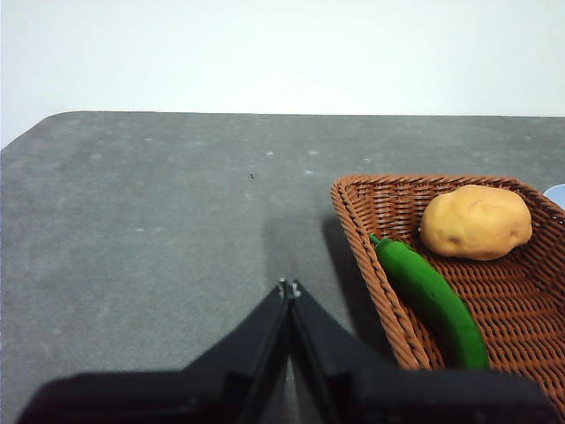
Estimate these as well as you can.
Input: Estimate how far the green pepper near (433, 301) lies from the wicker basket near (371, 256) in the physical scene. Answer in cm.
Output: 5.3 cm
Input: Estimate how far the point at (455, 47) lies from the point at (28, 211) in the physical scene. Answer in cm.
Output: 73.1 cm
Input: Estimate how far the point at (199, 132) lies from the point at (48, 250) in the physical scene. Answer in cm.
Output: 34.5 cm
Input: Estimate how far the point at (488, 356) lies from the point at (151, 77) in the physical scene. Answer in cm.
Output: 67.4 cm
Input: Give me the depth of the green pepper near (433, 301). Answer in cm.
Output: 27.3 cm
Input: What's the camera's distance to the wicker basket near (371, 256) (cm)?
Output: 26.9 cm
